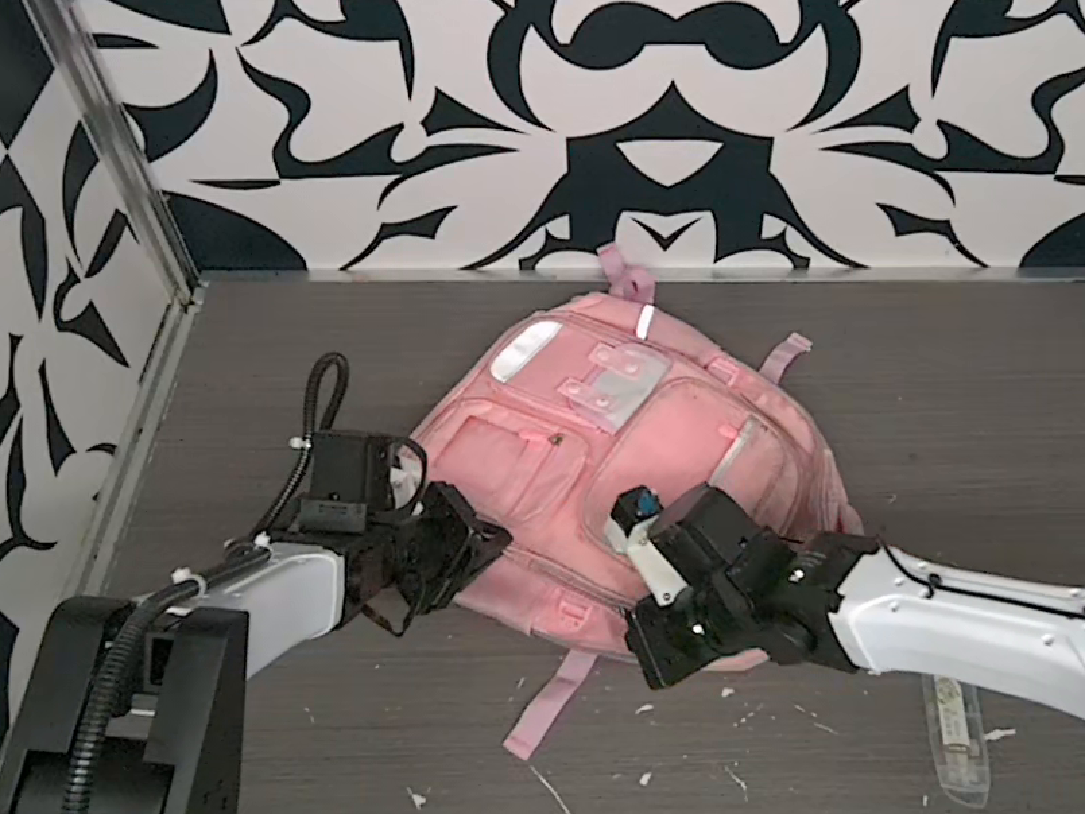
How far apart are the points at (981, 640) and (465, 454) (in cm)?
56.3
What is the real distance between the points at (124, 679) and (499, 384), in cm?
62.1
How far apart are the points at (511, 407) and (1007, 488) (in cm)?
52.0
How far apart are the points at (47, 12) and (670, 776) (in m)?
0.915
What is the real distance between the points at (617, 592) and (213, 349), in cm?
61.8
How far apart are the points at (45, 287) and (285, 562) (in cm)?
55.8
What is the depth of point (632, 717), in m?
0.902
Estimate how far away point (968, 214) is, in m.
1.234
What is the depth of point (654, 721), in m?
0.897
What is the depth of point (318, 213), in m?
1.209
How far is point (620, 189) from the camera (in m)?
1.182
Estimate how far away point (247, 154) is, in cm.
115.0
